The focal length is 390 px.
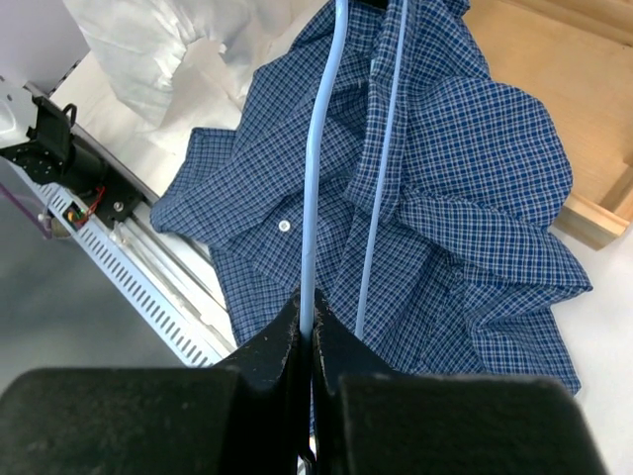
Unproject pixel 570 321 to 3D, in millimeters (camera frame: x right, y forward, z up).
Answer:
(247, 373, -78)

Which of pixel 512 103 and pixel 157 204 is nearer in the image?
pixel 512 103

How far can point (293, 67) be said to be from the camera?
0.431 m

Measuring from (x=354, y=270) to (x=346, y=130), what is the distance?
0.142 meters

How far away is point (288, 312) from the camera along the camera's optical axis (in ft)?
0.376

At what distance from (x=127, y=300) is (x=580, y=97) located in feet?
1.990

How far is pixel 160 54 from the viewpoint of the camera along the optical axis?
424 mm

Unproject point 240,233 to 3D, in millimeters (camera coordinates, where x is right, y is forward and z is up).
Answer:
(-85, 438, 9)

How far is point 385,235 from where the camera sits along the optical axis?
40.5 cm

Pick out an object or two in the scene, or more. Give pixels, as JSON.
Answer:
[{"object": "light-blue wire hanger", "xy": [314, 149]}]

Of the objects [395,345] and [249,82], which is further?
[249,82]

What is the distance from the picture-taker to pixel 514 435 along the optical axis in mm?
31

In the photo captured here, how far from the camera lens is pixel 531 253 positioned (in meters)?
0.318

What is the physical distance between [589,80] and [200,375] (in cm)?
54.1

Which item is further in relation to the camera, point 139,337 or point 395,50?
point 139,337

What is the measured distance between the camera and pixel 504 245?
0.322m

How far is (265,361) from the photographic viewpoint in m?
0.080

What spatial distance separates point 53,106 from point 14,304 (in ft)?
0.986
